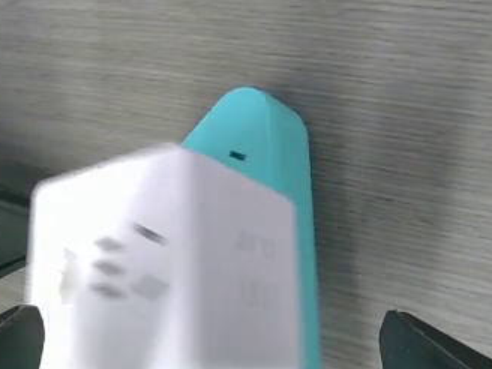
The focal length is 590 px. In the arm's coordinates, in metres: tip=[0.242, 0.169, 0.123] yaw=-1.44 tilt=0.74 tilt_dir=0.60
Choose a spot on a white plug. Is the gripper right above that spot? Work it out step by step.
White plug: pixel (162, 254)
Where the gripper would land: (208, 320)
Offset right in the image ≈ -0.011 m
Offset up in the image ≈ 0.017 m
Image right, in the arm's axes = (cos(yaw), sin(yaw)) = (cos(-1.44), sin(-1.44)) = (0.130, -0.991)
Image up, in the arm's axes = (-sin(yaw), cos(yaw)) = (0.991, 0.130)
Move = offset right × image right + offset up × image up = -0.011 × (0.130, -0.991) + 0.017 × (0.991, 0.130) = (0.015, 0.013) m
Target = tip + move = (0.242, 0.169) + (0.015, 0.013) = (0.257, 0.182) m
Distance to move = √(0.015² + 0.013²) = 0.01985 m
Lined up (within 0.02 m)? 0.01985 < 0.02, so yes
